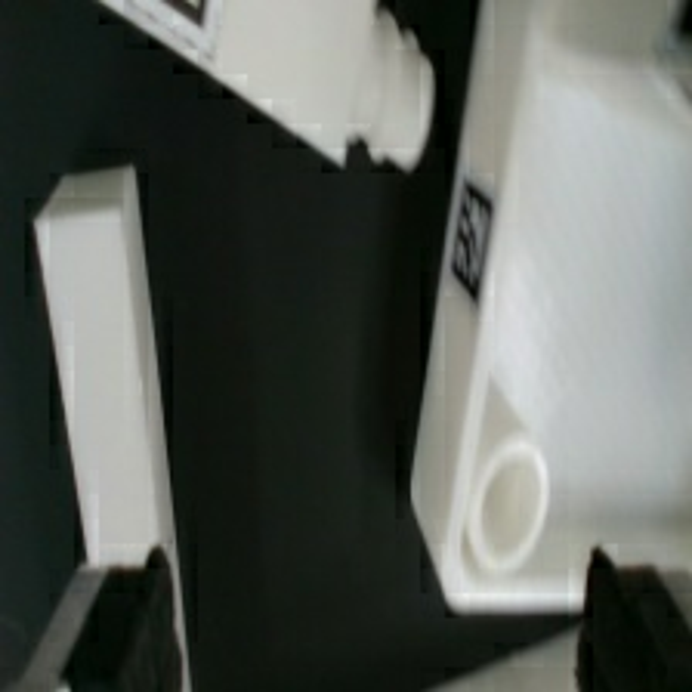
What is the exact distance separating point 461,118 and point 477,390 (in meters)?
0.056

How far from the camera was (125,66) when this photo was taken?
0.146 m

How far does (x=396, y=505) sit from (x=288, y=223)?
84mm

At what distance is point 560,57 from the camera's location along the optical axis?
0.180m

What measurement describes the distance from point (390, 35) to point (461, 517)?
100 mm

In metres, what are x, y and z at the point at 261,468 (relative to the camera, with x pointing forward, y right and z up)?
(0.187, -0.034, -0.027)

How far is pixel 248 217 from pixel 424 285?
69 mm

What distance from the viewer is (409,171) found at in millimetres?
177

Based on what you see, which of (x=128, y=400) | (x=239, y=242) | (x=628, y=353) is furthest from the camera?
(x=628, y=353)

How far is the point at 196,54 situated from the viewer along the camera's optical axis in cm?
12.3

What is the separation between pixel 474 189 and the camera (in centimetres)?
17.3

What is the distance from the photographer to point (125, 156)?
0.151 meters

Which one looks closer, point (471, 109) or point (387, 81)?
point (387, 81)

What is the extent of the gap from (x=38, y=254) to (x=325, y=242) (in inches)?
3.56

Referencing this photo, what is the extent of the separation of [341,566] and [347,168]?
95 mm

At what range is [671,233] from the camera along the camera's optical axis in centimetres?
20.9

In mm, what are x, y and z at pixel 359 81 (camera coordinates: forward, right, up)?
(136, 3, 41)

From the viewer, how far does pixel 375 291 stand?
18.4 cm

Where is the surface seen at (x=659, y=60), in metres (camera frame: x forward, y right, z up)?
(0.191, 0.120, 0.062)

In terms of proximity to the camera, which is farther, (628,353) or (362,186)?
(628,353)

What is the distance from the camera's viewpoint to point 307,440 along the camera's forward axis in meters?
0.190

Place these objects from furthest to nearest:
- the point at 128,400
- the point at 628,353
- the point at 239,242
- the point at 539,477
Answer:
the point at 628,353 → the point at 539,477 → the point at 239,242 → the point at 128,400

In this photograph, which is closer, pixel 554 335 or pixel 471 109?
pixel 471 109
